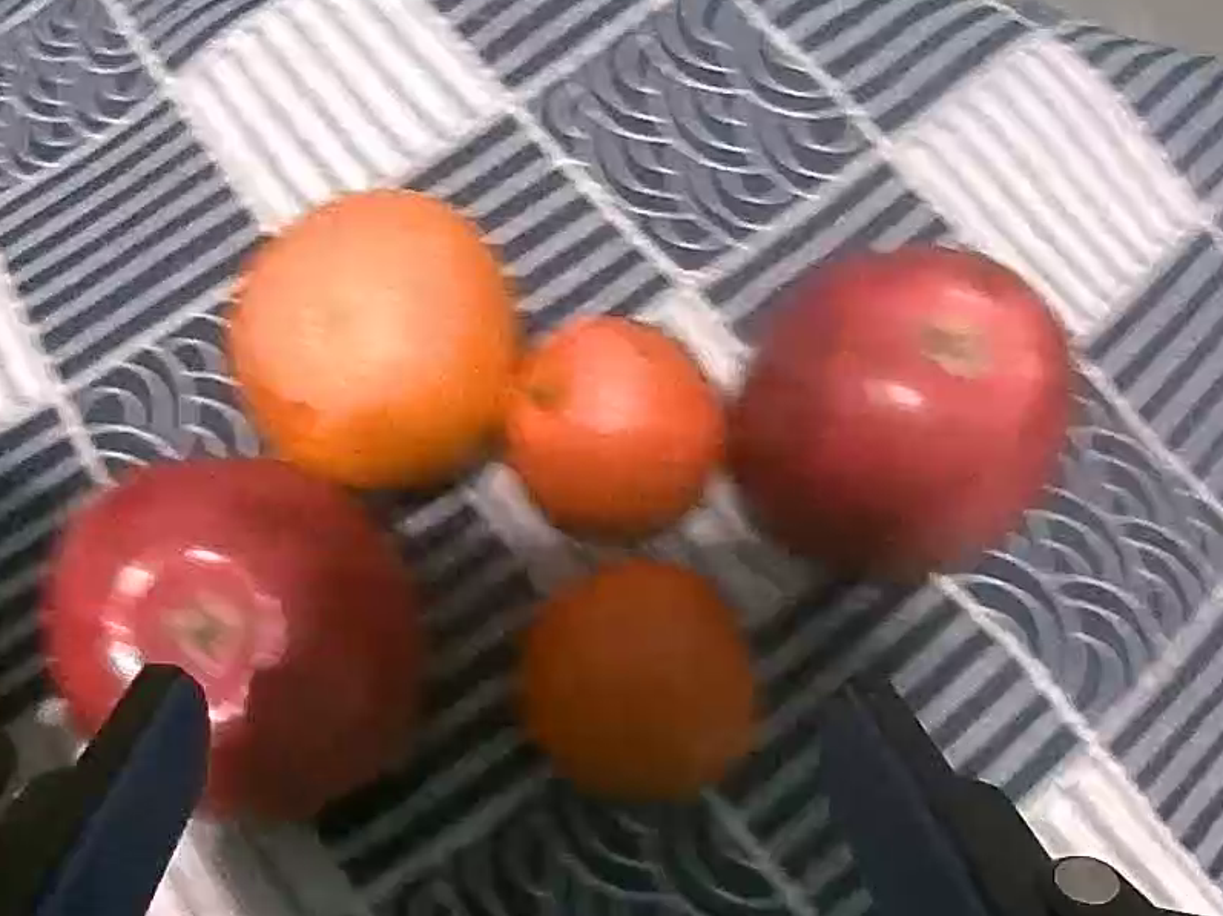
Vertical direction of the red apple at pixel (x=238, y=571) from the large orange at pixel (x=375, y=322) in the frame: down
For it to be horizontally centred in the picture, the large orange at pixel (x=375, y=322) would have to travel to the right.
